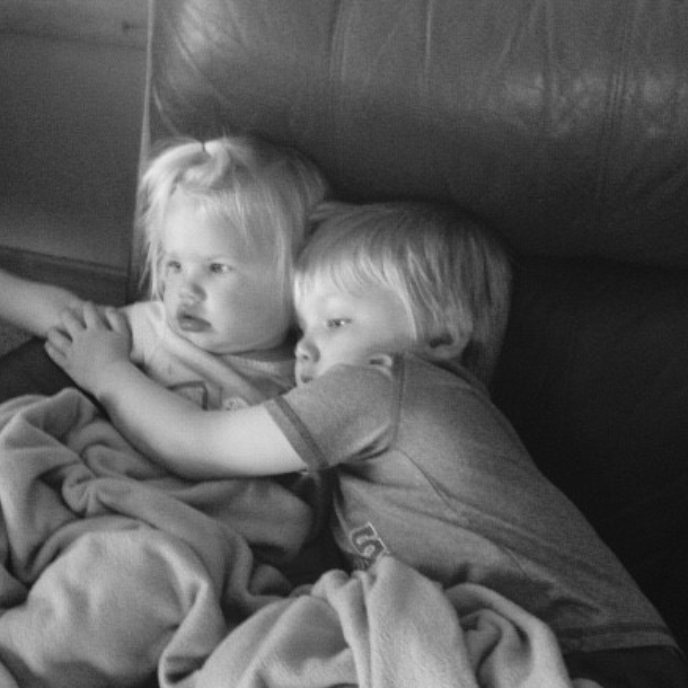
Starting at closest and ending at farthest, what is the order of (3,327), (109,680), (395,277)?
(109,680)
(395,277)
(3,327)

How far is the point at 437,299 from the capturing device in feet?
3.35

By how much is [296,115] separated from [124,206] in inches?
34.1

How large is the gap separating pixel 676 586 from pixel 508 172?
0.46 m

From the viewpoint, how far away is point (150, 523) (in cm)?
90

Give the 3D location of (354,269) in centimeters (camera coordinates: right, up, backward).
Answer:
(1, 8, -102)

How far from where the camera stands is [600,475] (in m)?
1.11

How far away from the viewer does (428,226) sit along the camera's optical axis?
3.33 feet

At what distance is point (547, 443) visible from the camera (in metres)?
1.12

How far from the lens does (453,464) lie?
0.92 m

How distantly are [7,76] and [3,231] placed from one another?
327mm

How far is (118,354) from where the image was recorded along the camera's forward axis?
1094 mm

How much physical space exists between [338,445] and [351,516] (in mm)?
95

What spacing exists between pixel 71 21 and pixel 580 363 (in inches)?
37.8

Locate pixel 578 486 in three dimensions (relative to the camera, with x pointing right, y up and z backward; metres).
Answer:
(0.26, -0.16, -1.12)

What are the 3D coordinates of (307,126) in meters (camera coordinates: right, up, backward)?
(-0.04, 0.22, -1.02)

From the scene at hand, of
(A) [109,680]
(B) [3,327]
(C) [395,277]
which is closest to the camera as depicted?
(A) [109,680]

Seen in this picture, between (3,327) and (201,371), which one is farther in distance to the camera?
(3,327)

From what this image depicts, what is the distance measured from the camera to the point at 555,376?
1.11 meters

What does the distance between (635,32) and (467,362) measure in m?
0.36

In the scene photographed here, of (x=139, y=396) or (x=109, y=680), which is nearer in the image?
(x=109, y=680)

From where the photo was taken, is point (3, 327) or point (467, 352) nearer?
point (467, 352)

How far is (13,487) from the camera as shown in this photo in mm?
882
